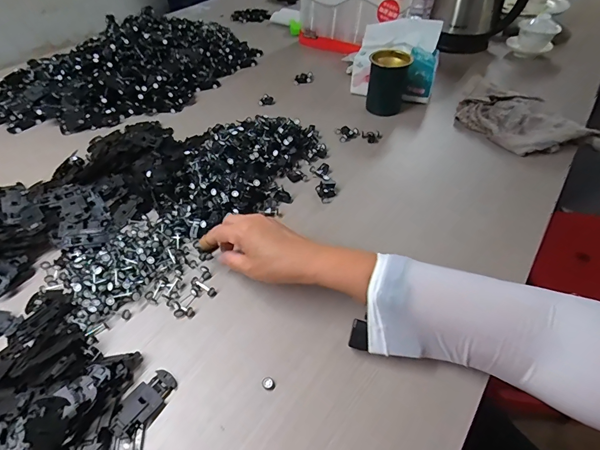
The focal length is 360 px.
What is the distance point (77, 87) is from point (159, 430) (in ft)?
2.203

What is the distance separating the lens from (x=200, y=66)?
799mm

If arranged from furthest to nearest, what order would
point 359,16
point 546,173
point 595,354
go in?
1. point 359,16
2. point 546,173
3. point 595,354

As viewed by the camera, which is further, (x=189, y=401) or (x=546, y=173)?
(x=546, y=173)

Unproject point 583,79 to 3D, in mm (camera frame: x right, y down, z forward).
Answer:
(645, -331, 827)

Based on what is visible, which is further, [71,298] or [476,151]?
[476,151]

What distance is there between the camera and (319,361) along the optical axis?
0.371 metres

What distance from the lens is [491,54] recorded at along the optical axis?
0.864 m

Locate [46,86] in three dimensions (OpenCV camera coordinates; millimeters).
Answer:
(-537, -293, 741)

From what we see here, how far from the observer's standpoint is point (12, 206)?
509 mm

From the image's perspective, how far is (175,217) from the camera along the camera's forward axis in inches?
19.81

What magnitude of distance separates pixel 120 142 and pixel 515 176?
2.167 feet

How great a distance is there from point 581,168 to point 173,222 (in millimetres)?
959

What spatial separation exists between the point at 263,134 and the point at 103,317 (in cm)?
35.8

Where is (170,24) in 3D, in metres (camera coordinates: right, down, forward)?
(-0.326, -0.504, 0.888)

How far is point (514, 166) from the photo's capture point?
1.971ft

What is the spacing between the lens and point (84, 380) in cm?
32.4

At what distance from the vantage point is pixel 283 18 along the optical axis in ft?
3.471

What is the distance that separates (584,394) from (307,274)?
0.242 metres

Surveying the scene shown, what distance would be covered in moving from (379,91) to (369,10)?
0.269 metres

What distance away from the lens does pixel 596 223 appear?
2.722 feet

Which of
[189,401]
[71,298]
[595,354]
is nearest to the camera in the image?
[595,354]

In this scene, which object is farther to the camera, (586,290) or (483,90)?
(586,290)
